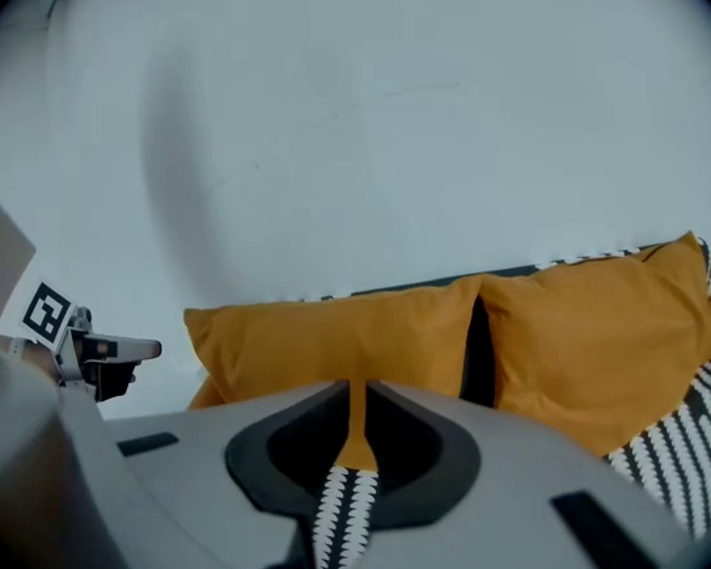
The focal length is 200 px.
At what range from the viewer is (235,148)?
0.267 metres

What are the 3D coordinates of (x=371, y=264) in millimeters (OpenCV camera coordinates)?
(28, -36, 352)

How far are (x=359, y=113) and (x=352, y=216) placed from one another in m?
0.152

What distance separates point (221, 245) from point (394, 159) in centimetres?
38.9

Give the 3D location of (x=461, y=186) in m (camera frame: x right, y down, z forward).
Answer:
(0.154, -0.142, 0.252)

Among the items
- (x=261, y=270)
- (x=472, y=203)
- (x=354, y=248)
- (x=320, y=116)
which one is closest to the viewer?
(x=320, y=116)

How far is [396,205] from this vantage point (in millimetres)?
287

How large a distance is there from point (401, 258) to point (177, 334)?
89.9cm

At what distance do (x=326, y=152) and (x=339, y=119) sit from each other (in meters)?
0.050

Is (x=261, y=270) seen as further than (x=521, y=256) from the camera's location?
Yes

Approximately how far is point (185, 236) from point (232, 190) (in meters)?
0.209

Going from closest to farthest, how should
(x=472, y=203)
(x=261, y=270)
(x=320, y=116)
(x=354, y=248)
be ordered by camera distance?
1. (x=320, y=116)
2. (x=472, y=203)
3. (x=354, y=248)
4. (x=261, y=270)

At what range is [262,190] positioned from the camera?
0.307 meters

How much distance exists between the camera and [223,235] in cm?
37.3

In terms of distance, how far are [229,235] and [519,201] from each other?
1.741ft

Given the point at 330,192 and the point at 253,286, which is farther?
the point at 253,286

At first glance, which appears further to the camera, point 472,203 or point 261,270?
point 261,270

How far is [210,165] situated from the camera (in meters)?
0.287

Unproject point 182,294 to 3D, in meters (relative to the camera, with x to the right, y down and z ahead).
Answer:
(-0.532, 0.029, 0.499)

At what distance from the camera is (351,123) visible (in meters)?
0.230

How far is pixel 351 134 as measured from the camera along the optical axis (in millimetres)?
238

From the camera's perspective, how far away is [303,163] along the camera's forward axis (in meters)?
0.272

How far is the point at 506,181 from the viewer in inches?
9.05
